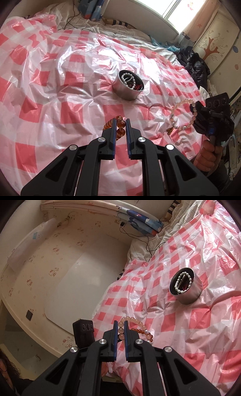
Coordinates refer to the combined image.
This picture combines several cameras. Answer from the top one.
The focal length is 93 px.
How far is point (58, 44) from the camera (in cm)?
28.3
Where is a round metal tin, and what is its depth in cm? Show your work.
Position in the image: (126, 94)
Edges: (115, 78), (140, 93)
Size in the image = sqrt((140 - 115)^2 + (93 - 78)^2) = 29 px
Physical size ≈ 8.9 cm
Depth = focal length * physical size / size in the image = 93 * 8.9 / 29 = 28.5 cm
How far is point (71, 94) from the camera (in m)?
0.220
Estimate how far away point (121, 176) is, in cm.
13.5
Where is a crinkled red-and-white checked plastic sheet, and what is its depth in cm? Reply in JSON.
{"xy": [72, 84], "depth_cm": 22.7}
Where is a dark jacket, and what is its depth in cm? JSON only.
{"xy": [195, 66], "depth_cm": 76.2}
